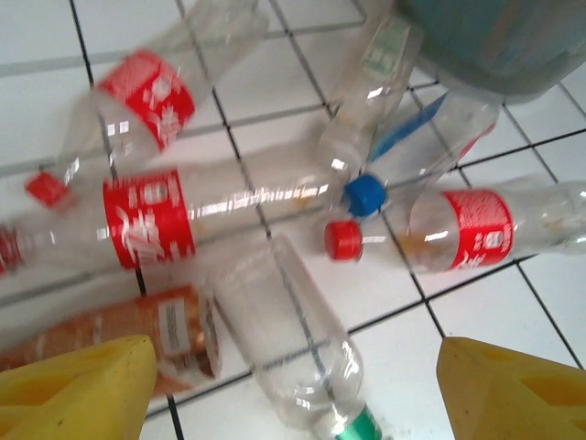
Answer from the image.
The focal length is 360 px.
(1) If the arm on the image's right takes whichever of the two is further right, which does it take, the red-labelled bottle at pixel (146, 225) or the green cap at pixel (360, 427)?
Solution: The green cap
(2) With x increasing rightward in the image, would sorting the list [the red-labelled bottle at pixel (146, 225), the green cap at pixel (360, 427)] by descending x leave it unchanged?
Solution: No
